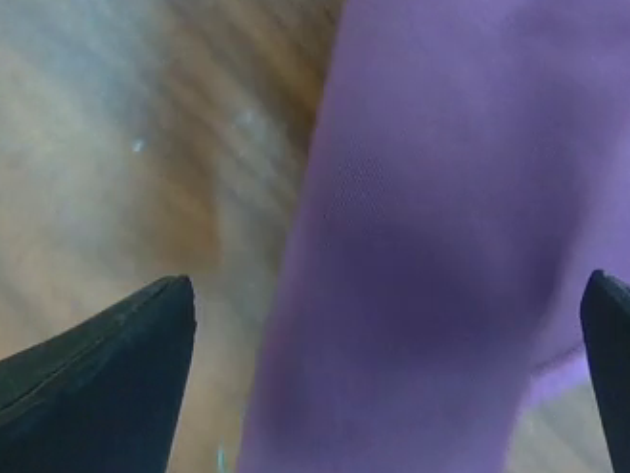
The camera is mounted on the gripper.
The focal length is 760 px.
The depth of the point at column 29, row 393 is 9.2 cm.
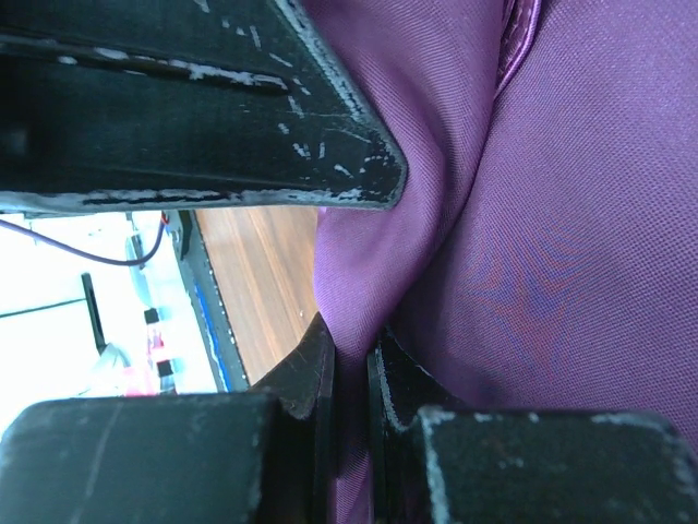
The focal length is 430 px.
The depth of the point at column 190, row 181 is 8.0 cm.
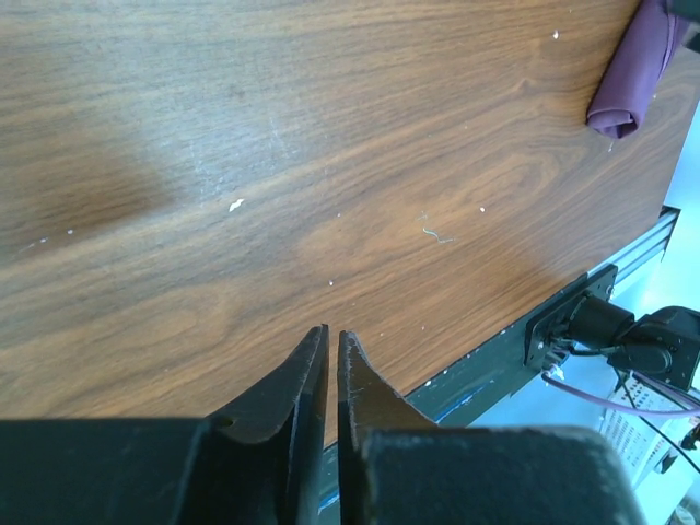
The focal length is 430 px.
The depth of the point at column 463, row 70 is 27.7 cm.
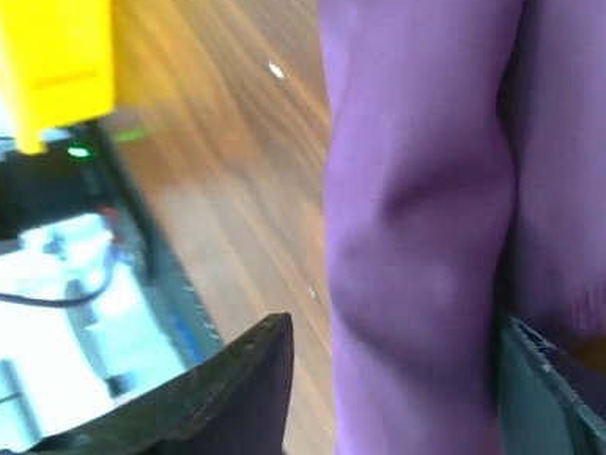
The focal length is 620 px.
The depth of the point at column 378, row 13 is 12.3 cm.
